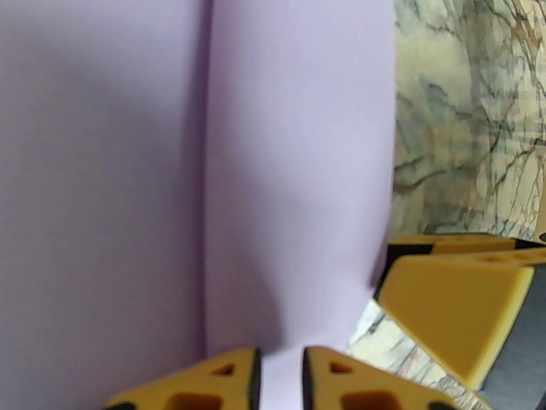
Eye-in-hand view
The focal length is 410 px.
(1) The paper plane seen at 110,133 - up or down from the tool axis in the wrist image?
Solution: up
(2) how much do we shift the wrist sideways to center the fingers on the paper plane seen at 110,133
(Unit: millimetres) Number only. Use signs: + is right.
Solution: -26
(3) Tell me the distance from the viewpoint to the paper plane seen at 110,133. (Unit: millimetres) Number only.
Solution: 70
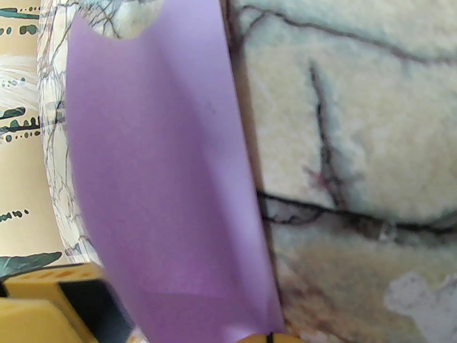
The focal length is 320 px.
(4) The paper plane seen at 165,157 - up or down from the tool axis in the wrist image?
Solution: up
(5) how much do we shift the wrist sideways to center the fingers on the paper plane seen at 165,157
(Unit: millimetres) Number only. Use signs: + is right.
Solution: -38
(6) Tell me the distance from the viewpoint to the paper plane seen at 165,157. (Unit: millimetres) Number only.
Solution: 102
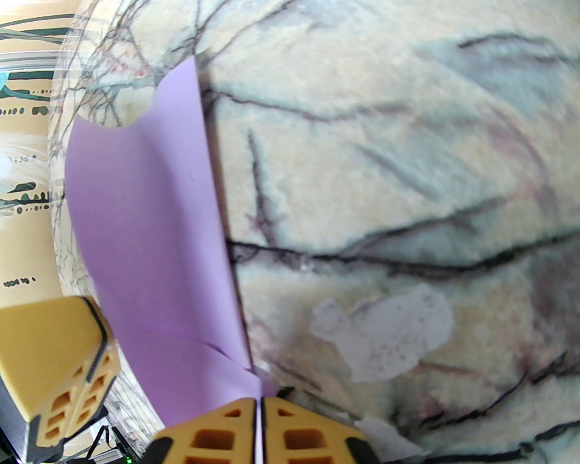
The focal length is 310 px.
(7) The paper plane seen at 149,236 - up or down from the tool axis in the wrist image?
Solution: up
(8) how much do we shift the wrist sideways to center the fingers on the paper plane seen at 149,236
(Unit: millimetres) Number only. Positive means right.
Solution: -47
(9) Tell me the distance from the viewpoint to the paper plane seen at 149,236. (Unit: millimetres) Number only.
Solution: 115
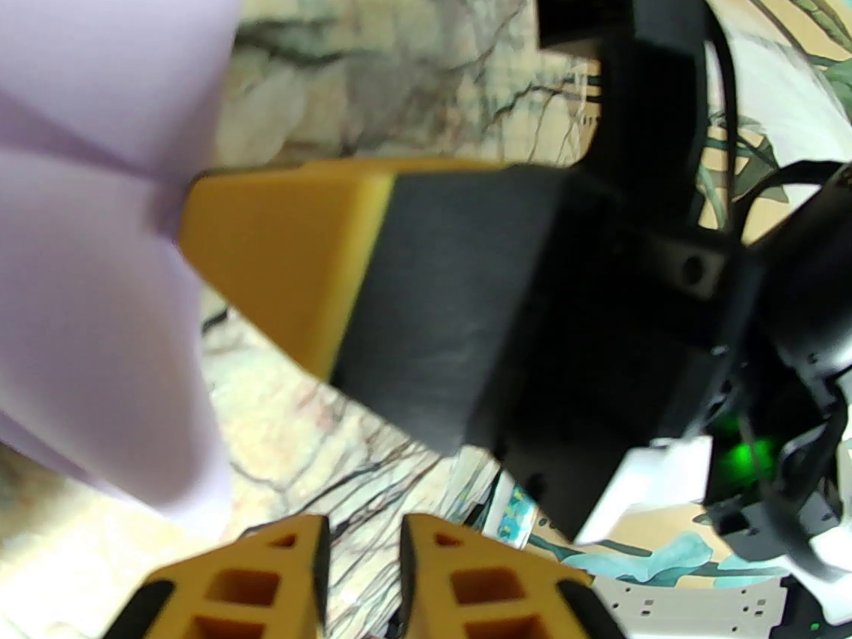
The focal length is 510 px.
(10) The sheet seen at 67,140 - up or down from the tool axis in the wrist image?
Solution: up
(11) how much do we shift the wrist sideways to center the fingers on the sheet seen at 67,140
(Unit: millimetres) Number only. Use signs: + is right.
Solution: -43
(12) Tell me the distance from the viewpoint to the sheet seen at 67,140. (Unit: millimetres) Number only.
Solution: 68
